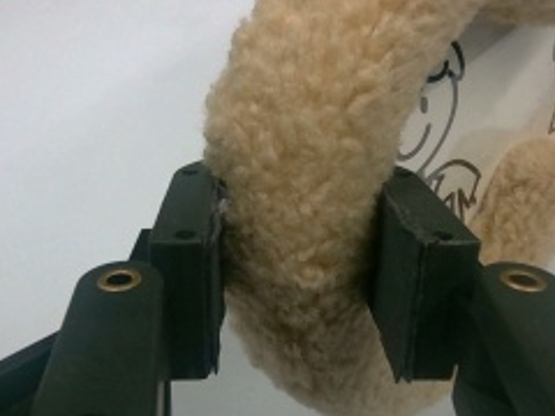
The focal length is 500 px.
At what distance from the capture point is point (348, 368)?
10.9cm

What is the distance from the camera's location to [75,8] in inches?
12.42

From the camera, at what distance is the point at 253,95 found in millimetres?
93

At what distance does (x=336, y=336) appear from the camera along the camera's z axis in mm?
103

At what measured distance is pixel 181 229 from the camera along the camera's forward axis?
0.082 m

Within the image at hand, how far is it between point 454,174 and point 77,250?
0.139 metres

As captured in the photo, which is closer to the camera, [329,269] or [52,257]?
[329,269]

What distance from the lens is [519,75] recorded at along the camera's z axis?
0.138 meters

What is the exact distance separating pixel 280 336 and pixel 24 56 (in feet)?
0.847

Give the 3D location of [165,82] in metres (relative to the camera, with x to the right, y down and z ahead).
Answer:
(-0.058, -0.065, 0.259)

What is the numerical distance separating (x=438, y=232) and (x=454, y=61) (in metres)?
0.054

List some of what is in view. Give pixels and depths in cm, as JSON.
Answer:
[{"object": "fleecy tan cushion", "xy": [324, 156], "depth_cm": 9.1}]

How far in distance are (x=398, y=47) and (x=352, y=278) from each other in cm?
4.3

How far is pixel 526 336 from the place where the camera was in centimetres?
6.5

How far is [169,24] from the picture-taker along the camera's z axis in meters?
0.295

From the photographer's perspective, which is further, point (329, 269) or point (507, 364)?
point (329, 269)

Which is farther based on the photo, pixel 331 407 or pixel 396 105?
pixel 331 407

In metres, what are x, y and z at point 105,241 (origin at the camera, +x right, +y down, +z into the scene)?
(-0.067, 0.013, 0.193)
